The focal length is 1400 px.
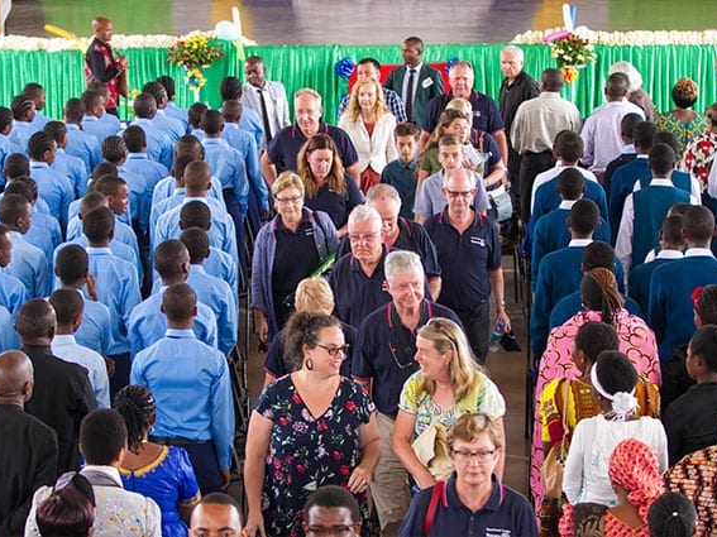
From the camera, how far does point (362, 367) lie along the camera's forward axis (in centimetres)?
729

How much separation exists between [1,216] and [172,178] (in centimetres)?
180

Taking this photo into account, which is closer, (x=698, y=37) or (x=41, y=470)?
(x=41, y=470)

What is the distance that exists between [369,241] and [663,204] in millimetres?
2472

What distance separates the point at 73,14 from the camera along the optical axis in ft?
83.7

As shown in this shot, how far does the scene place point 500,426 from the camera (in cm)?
622

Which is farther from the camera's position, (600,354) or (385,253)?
(385,253)

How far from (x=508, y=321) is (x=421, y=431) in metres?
3.97

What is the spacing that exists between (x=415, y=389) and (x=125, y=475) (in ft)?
4.58

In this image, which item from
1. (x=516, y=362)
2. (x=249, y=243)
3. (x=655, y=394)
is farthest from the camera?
(x=249, y=243)

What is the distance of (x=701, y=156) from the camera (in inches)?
439

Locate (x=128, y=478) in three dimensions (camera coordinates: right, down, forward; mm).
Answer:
(-1001, 913, 6093)

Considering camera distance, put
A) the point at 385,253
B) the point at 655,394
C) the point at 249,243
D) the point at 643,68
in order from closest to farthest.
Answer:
the point at 655,394, the point at 385,253, the point at 249,243, the point at 643,68

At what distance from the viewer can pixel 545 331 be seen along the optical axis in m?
8.43

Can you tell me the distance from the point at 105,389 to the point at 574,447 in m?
2.56

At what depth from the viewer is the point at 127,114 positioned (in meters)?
17.1

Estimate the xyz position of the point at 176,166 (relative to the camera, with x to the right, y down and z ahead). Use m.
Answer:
(-1.34, -0.75, 10.31)

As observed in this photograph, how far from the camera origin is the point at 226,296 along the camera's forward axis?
8341mm

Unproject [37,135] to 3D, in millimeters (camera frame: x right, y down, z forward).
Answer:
(-2517, -1040, 10978)

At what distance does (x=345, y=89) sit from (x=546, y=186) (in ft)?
22.1

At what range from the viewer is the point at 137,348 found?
797 centimetres

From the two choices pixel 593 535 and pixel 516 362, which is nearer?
pixel 593 535

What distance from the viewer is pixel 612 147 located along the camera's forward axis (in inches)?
490
